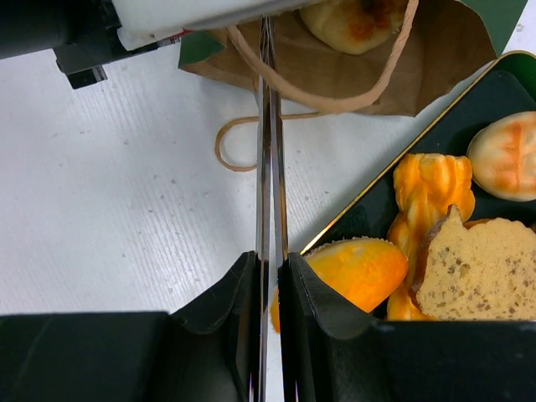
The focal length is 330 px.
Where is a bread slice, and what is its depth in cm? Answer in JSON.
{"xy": [475, 271], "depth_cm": 25.0}
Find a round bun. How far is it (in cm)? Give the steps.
Position in the image: (501, 152)
Opposite edges: (501, 120), (501, 198)
Apparent span = 198 - 120 = 78 px
Physical span ≈ 6.6 cm
Depth = focal length × physical span / apparent span = 330 × 6.6 / 78 = 27.9 cm
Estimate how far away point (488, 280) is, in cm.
25.2
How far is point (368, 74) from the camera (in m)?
0.282
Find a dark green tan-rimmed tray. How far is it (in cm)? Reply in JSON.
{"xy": [503, 91], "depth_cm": 30.3}
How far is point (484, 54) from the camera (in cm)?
21.0
